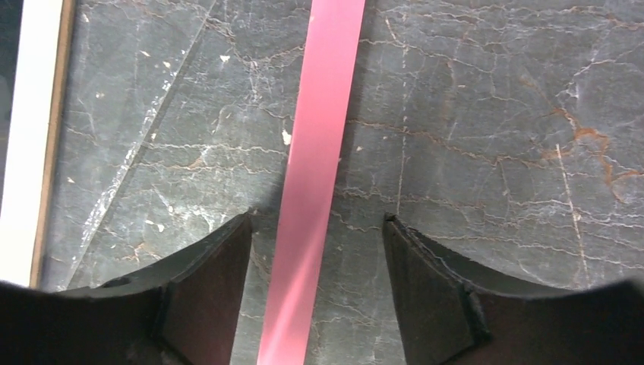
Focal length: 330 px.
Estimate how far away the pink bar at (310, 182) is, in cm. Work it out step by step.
True span ≈ 2.2 cm
Edge pixels: (285, 178), (333, 186)
Apparent span = sqrt((333 - 285)^2 + (186 - 178)^2) = 49 px
Distance from the camera = focal length * true span / apparent span = 330 * 2.2 / 49 = 14.8 cm
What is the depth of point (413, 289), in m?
0.10
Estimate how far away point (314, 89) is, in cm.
14.7
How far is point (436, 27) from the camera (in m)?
0.14
